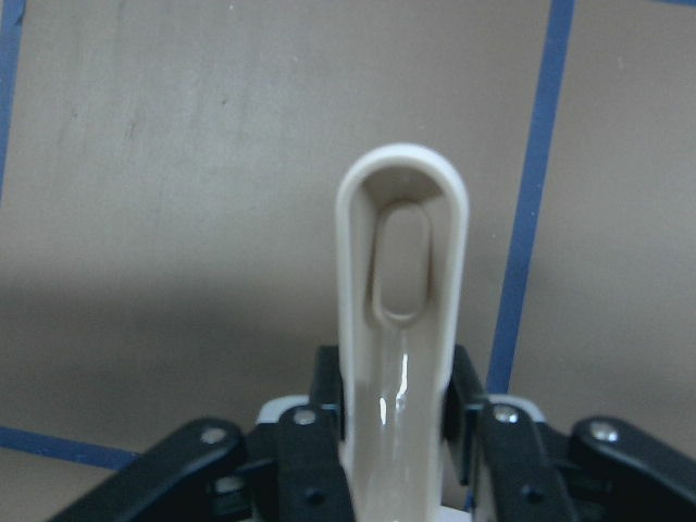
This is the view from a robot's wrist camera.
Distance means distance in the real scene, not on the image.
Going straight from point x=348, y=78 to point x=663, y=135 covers 13.5 cm.
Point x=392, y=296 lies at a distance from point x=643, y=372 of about 11.2 cm.
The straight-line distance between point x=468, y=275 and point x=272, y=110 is 11.2 cm.
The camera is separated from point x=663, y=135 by 21.3 cm.
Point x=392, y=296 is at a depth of 21.9 cm.
